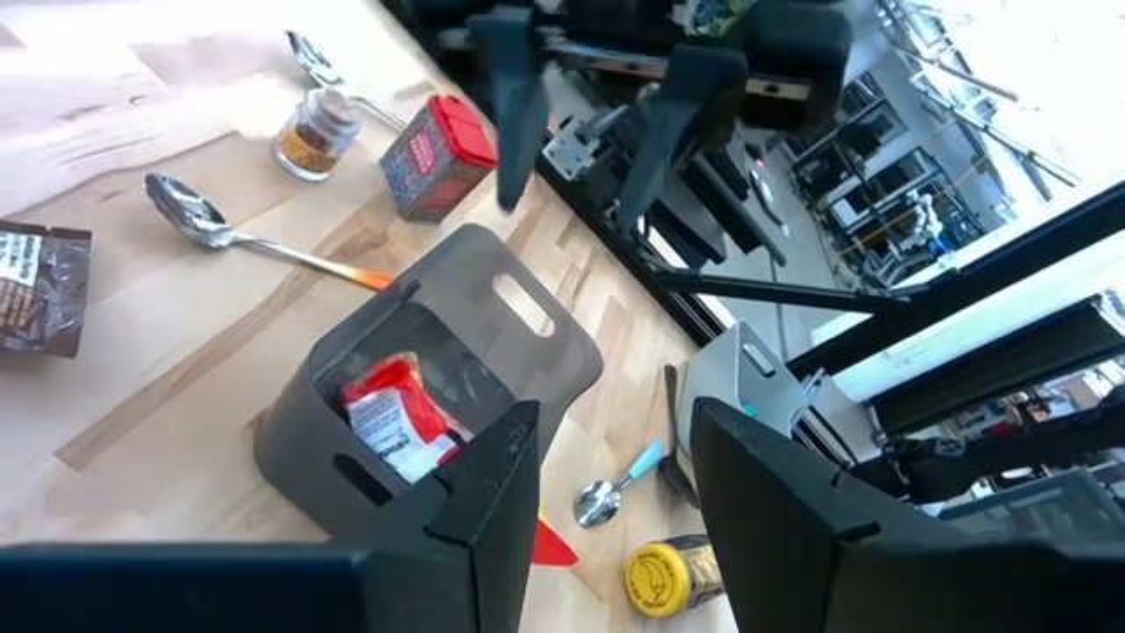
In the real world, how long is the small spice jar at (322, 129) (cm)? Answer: The longest visible dimension of the small spice jar at (322, 129) is 6.5 cm.
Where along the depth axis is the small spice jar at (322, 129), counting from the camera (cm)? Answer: Seen from the camera, the small spice jar at (322, 129) lies at a depth of 38.0 cm.
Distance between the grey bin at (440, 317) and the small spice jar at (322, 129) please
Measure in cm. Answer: The Euclidean distance from the grey bin at (440, 317) to the small spice jar at (322, 129) measures 15.1 cm.
